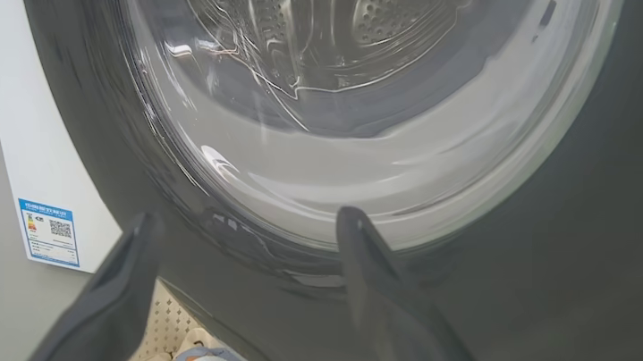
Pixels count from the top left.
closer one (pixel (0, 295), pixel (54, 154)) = pixel (54, 154)
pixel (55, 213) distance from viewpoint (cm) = 48.7
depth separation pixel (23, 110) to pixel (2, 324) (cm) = 8.5
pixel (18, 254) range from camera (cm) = 56.2
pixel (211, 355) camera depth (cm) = 42.8
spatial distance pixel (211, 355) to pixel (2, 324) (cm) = 27.8
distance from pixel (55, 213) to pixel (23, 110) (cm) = 13.6
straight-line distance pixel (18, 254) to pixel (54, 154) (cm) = 22.2
